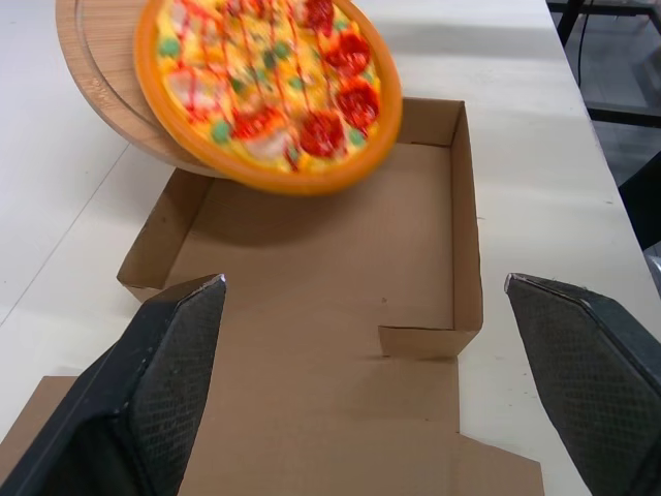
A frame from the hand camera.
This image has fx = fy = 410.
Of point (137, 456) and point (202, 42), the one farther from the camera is point (202, 42).
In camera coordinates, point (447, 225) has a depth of 27.5 cm.
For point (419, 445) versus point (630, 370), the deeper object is point (419, 445).
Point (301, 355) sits 22.5 cm from the camera.
